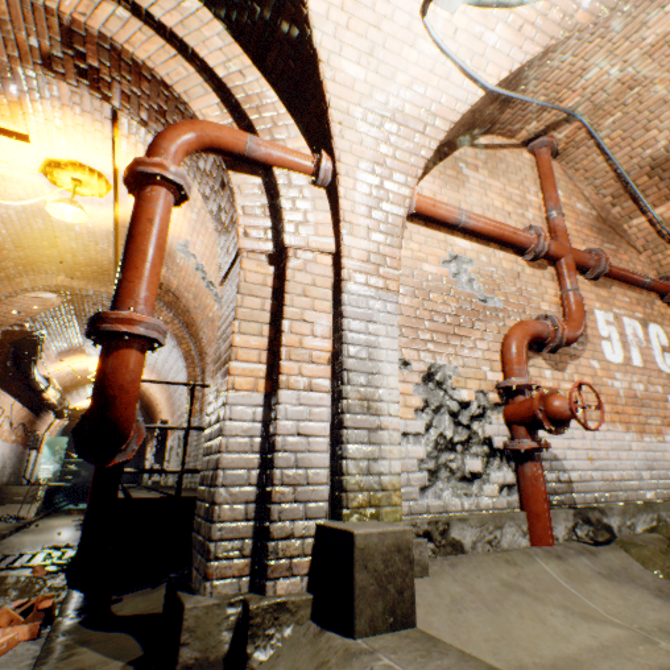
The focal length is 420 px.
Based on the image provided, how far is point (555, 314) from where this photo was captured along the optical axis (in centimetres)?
426

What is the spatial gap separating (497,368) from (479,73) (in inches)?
100

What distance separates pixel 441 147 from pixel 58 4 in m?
3.30

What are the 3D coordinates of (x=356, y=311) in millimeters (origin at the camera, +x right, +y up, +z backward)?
(167, 172, -2983)

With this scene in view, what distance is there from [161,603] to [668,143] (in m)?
6.93

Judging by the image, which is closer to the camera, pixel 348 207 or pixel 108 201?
pixel 348 207

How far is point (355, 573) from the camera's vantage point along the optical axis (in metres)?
2.10

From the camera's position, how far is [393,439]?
2.85 metres

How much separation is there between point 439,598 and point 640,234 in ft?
17.6

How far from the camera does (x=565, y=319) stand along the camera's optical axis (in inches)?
165

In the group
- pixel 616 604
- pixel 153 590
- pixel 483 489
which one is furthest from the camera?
pixel 153 590

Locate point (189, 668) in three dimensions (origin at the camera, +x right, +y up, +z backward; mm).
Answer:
(-688, -1595, -2200)

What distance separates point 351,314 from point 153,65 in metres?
2.36

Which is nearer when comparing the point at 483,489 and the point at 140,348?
the point at 140,348

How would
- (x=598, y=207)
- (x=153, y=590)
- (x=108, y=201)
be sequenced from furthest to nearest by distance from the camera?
(x=108, y=201), (x=598, y=207), (x=153, y=590)

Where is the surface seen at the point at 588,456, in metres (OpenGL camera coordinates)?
(2.40, -1.14, -3.86)

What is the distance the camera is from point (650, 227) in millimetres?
5189

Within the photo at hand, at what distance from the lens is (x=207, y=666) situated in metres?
2.23

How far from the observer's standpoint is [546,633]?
2246 millimetres

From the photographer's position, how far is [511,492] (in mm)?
3367

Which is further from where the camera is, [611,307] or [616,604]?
[611,307]

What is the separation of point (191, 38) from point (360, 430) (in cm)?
313

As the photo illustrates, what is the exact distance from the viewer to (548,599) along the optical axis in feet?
8.39
